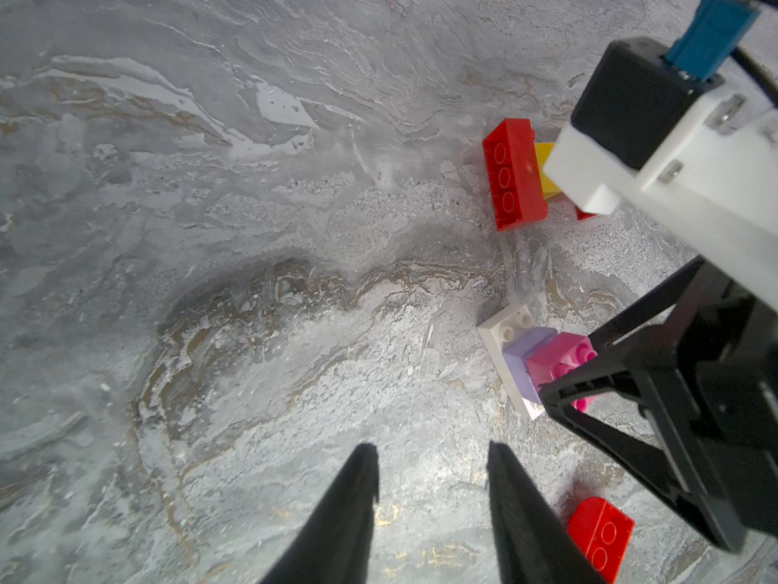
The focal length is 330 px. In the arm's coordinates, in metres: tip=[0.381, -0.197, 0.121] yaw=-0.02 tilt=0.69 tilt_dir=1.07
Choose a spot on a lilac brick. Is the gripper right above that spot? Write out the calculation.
Lilac brick: at (540, 335)
Where the gripper would land: (369, 392)
Gap right in the image: about 0.105 m
Gap up in the image: about 0.030 m
Image right, in the arm's axes = (cos(yaw), sin(yaw)) = (cos(-0.02), sin(-0.02)) = (1.000, -0.020)
Image up, in the arm's axes = (-sin(yaw), cos(yaw)) = (0.020, 1.000)
Move = gap right * image right + gap up * image up = 0.105 * (1.000, -0.020) + 0.030 * (0.020, 1.000) = (0.106, 0.028) m
Goal = tip + move = (0.381, -0.197) + (0.106, 0.028) = (0.487, -0.169) m
Distance to move = sqrt(0.106^2 + 0.028^2) = 0.110 m
Lined up (within 0.02 m)? 0.110 >= 0.02, so no
